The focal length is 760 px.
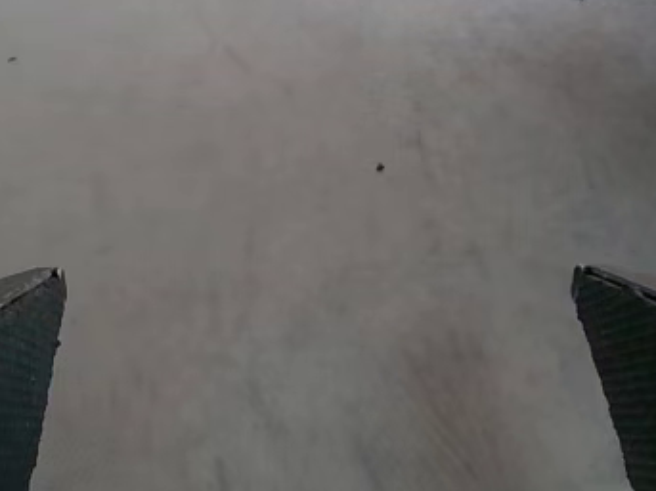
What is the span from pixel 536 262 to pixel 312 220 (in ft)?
0.110

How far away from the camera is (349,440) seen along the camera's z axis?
0.096 metres

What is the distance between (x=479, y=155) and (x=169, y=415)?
68mm

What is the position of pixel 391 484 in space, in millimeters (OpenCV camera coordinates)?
(7, 29, 92)

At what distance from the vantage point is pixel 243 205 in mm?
117

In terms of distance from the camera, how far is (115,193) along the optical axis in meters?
0.115

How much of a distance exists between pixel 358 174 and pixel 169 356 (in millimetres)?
45

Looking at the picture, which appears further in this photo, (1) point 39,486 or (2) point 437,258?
(2) point 437,258

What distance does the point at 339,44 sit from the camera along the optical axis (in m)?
0.139

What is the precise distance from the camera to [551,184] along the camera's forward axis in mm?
126

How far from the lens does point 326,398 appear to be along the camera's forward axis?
0.099 metres

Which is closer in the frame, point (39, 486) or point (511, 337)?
point (39, 486)

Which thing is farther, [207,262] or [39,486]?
[207,262]

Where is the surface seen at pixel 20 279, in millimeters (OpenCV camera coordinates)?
(-38, 4, 89)

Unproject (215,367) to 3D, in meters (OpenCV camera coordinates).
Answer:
(-0.015, 0.016, 0.099)

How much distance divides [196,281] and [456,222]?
42 mm

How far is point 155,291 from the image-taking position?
104mm

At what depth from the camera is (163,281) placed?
0.106m

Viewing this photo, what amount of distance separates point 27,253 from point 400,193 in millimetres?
58

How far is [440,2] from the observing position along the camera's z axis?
14.8 centimetres

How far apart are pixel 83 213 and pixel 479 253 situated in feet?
0.197
